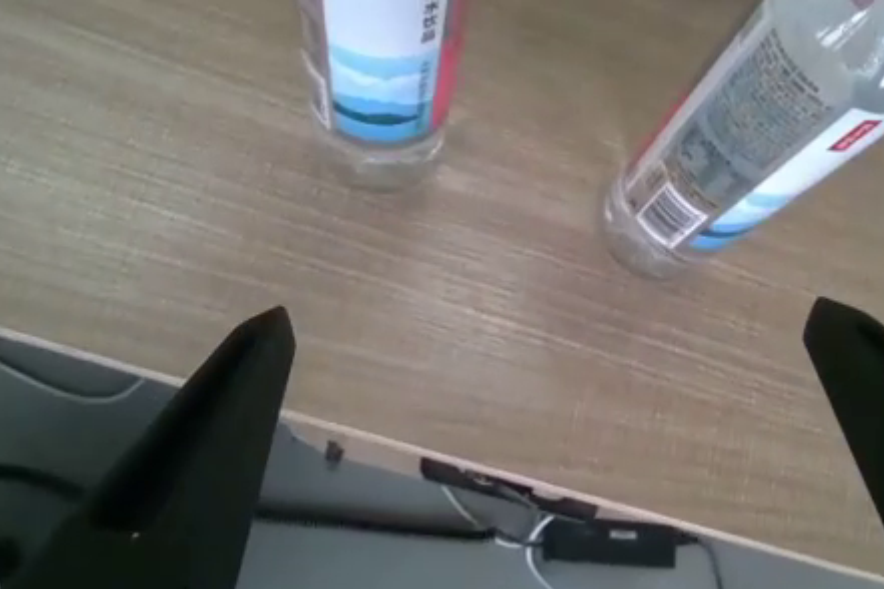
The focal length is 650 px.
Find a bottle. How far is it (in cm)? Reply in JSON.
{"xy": [379, 43], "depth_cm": 20.0}
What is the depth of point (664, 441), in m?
0.308
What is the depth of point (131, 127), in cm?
29.0
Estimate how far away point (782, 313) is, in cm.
33.9
